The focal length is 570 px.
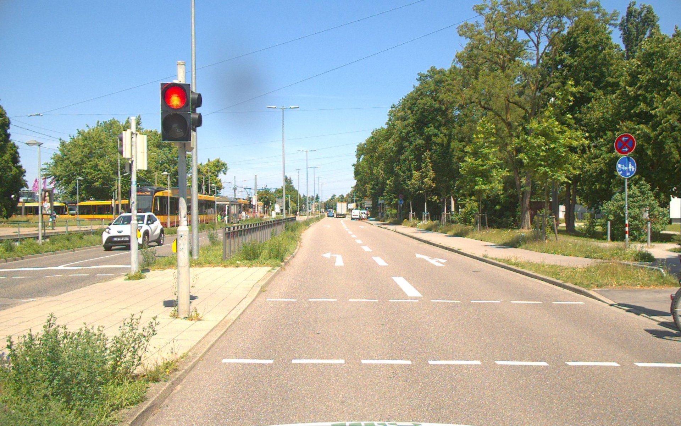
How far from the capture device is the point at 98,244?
88.2 ft

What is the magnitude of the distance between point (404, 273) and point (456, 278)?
141 cm

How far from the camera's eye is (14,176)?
73.3 metres

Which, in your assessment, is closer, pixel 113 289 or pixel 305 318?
pixel 305 318

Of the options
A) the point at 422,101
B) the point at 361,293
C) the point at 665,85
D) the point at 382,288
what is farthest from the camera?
the point at 422,101

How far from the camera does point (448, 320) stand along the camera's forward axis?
8.04 m

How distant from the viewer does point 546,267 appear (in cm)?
1475

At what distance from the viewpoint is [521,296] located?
407 inches

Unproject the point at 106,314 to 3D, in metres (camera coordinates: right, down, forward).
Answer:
(-3.26, 1.36, 7.81)

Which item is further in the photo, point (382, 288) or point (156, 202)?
point (156, 202)

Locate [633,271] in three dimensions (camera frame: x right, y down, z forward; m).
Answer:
(5.86, 1.19, 11.67)

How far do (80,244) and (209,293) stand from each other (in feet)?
57.7

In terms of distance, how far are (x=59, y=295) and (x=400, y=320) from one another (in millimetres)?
6729

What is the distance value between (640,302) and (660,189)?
2228 centimetres

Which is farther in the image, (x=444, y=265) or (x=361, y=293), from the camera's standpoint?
(x=444, y=265)

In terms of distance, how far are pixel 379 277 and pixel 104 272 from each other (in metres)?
7.38

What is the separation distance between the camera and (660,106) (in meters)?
27.6

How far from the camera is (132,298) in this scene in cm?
924

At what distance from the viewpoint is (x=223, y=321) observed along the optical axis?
766 cm

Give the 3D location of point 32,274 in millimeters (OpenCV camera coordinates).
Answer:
(-8213, 1627, 15002)

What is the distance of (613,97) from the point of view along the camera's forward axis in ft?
104

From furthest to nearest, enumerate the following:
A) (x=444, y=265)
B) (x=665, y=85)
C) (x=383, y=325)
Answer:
(x=665, y=85)
(x=444, y=265)
(x=383, y=325)

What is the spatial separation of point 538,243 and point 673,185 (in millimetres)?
13088
